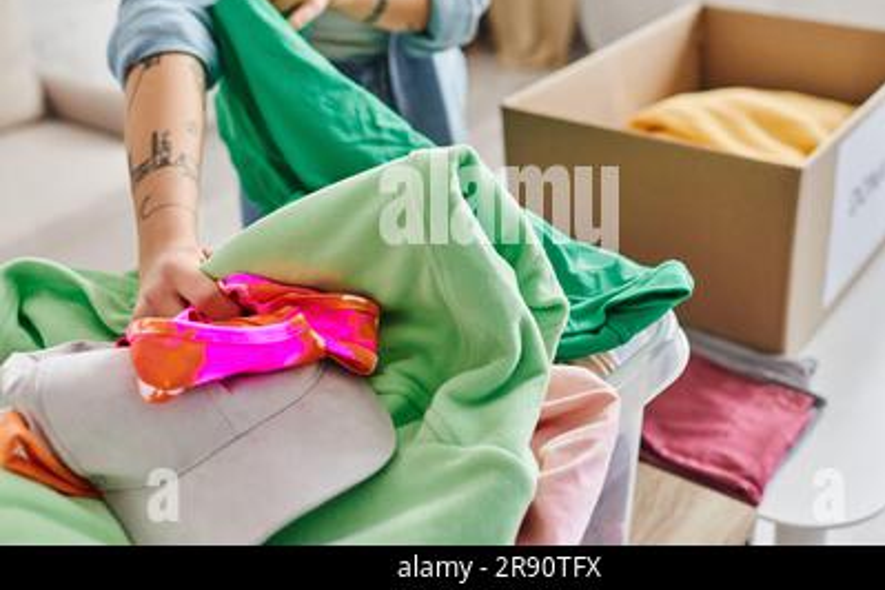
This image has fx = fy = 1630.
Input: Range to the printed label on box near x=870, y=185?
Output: 1.85m
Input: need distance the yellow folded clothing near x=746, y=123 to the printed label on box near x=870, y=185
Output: 0.18m
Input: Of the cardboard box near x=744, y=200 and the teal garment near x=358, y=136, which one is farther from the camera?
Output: the cardboard box
